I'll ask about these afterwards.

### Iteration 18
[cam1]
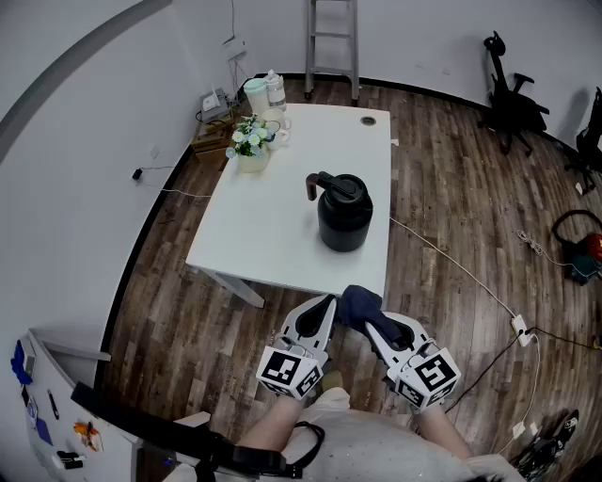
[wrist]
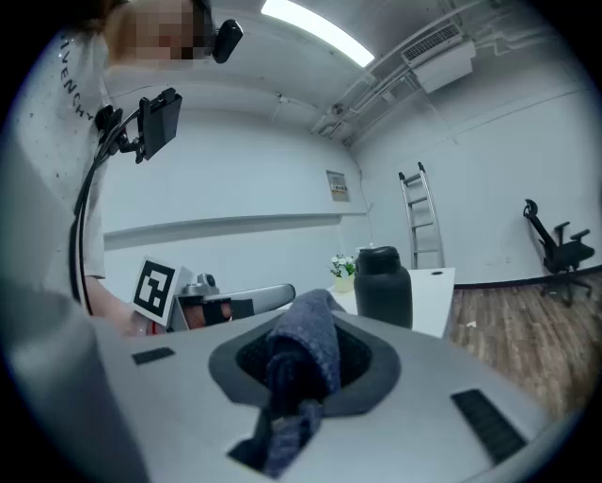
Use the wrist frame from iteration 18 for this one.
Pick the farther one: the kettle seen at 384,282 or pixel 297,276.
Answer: pixel 297,276
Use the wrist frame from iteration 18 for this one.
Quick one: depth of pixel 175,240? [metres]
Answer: 1.17

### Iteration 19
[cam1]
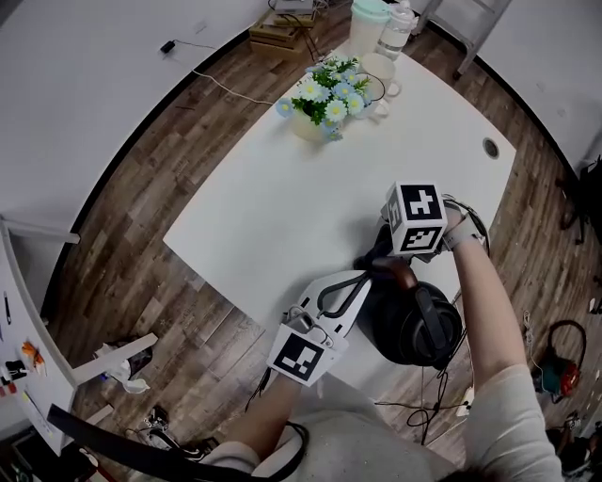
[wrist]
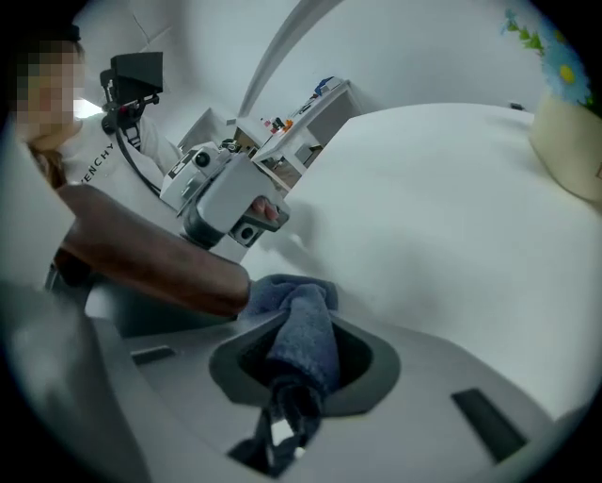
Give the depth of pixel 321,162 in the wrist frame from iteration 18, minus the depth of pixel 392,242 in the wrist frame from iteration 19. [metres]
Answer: 2.09
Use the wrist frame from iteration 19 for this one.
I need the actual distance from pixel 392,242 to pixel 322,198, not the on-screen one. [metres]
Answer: 0.13
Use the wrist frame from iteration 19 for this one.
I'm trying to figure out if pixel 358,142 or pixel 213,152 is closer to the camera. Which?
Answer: pixel 213,152
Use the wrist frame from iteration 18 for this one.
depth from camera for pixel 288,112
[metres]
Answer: 1.81
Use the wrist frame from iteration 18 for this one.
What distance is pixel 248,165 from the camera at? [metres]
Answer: 1.57
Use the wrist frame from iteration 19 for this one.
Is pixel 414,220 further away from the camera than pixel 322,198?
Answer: no
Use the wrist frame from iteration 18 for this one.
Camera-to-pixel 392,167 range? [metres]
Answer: 2.08
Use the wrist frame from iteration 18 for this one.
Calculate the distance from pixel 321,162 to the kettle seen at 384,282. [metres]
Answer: 2.40
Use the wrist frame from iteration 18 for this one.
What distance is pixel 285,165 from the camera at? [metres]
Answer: 1.85
